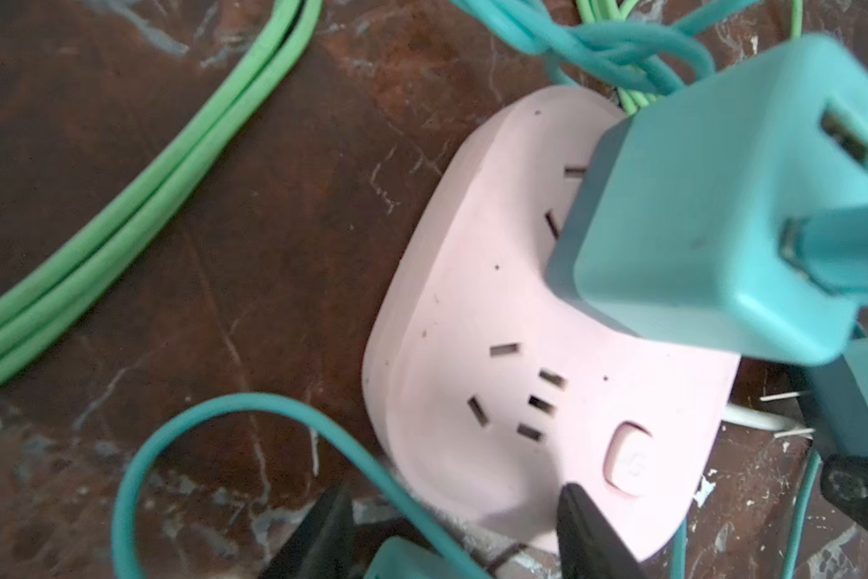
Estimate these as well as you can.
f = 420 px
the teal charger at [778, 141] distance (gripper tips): 3 inches.
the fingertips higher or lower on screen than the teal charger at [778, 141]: Lower.
